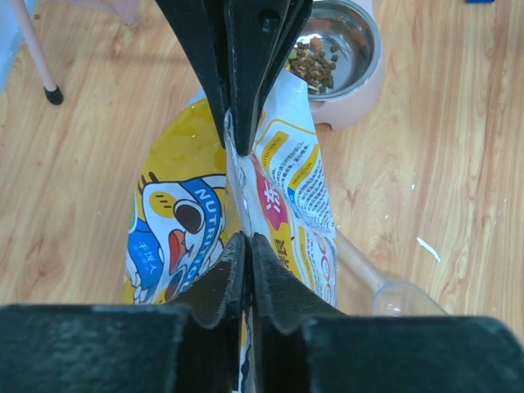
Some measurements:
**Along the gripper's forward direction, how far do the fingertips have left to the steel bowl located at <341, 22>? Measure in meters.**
0.349

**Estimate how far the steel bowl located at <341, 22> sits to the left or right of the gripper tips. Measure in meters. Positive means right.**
0.106

